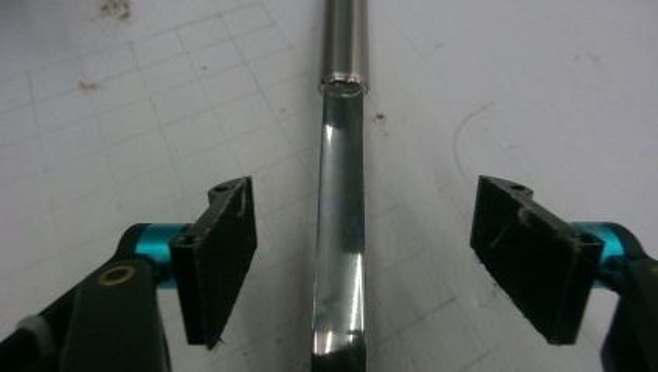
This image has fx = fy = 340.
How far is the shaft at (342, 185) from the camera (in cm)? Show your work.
Actual span ≈ 1.6 cm
Endpoints: (319, 185), (363, 186)
Apparent span = √((363 − 319)² + (186 − 185)²) = 44 px
Depth = focal length × actual span / apparent span = 340 × 1.6 / 44 = 12.4 cm
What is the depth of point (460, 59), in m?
0.169
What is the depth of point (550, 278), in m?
0.069
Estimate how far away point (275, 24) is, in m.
0.179
